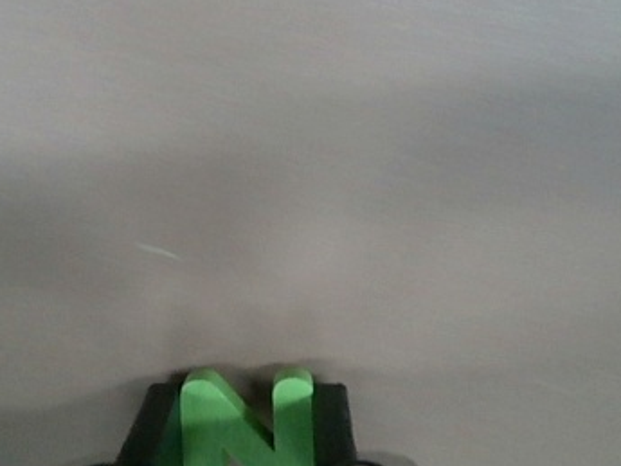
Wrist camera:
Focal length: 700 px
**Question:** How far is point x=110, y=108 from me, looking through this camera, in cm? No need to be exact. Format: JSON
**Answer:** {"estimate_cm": 15}

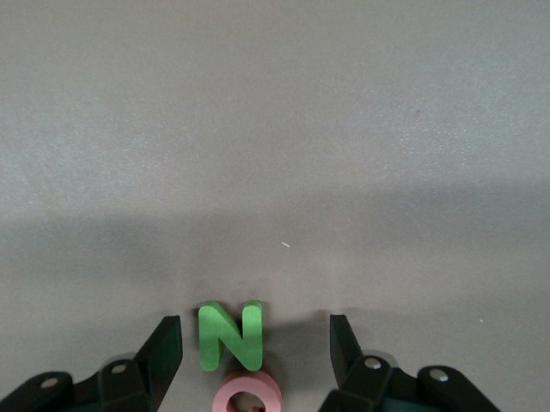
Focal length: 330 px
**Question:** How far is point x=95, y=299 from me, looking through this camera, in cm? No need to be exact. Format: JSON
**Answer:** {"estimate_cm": 16}

